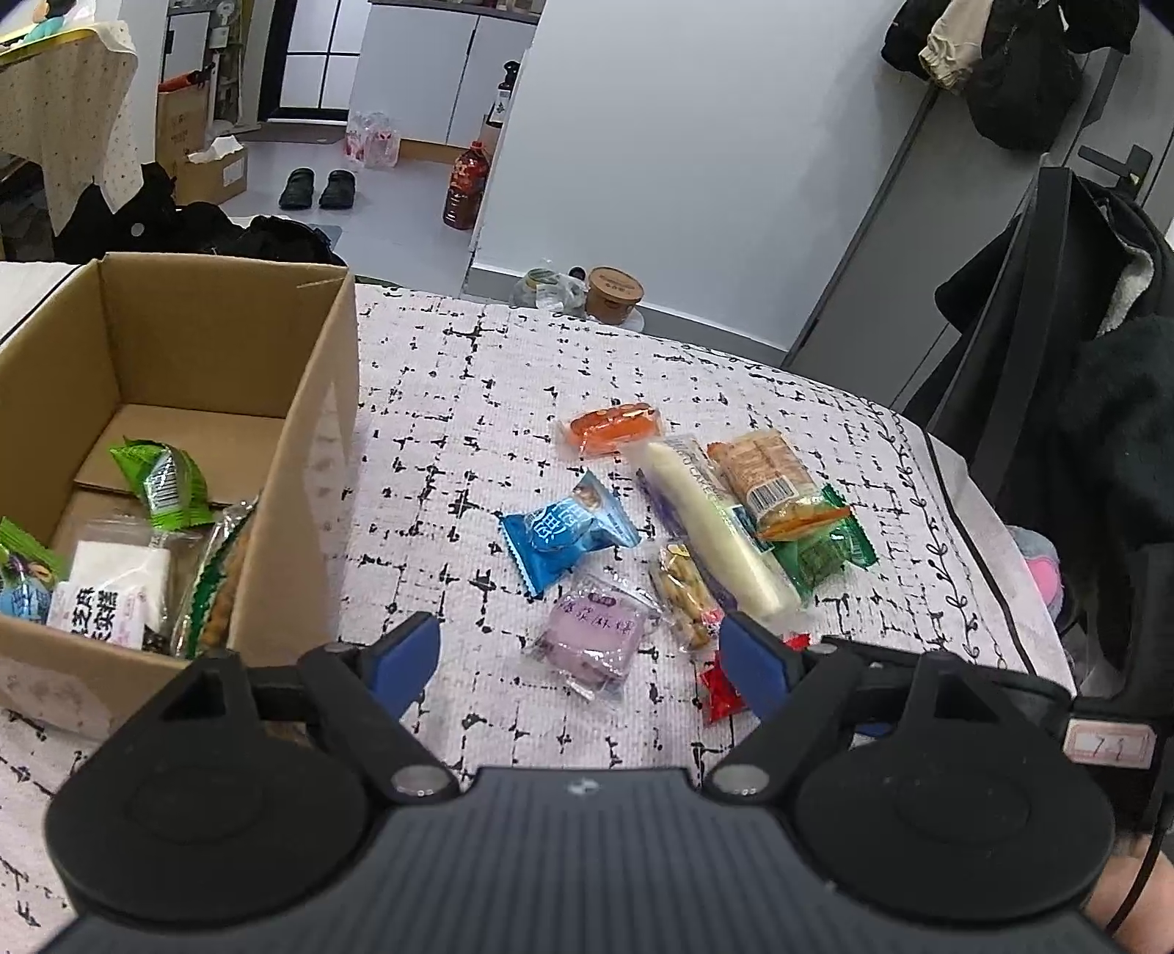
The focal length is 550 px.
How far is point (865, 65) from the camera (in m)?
0.867
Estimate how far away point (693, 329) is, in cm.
144.1
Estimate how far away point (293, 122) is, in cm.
218.9
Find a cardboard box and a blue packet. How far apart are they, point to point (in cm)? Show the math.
Cardboard box: at (221, 359), depth ≈ 24.0 cm
Blue packet: at (548, 541), depth ≈ 24.8 cm
Difference in the image plane ≈ 20.1 cm
Depth difference = 24.8 - 24.0 = 0.8 cm
Distance = √(difference in the image plane² + depth difference²) = √(20.1² + 0.8²) = 20.1 cm
